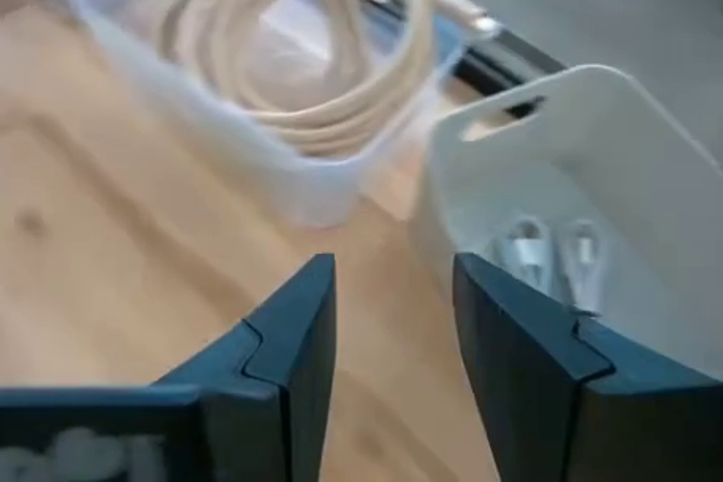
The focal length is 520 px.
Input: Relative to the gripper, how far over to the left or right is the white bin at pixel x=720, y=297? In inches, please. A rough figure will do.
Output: 8 in to the right
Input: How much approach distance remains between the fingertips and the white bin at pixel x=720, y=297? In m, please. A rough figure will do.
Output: 0.15 m
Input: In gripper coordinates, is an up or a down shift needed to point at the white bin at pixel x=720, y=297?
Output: down
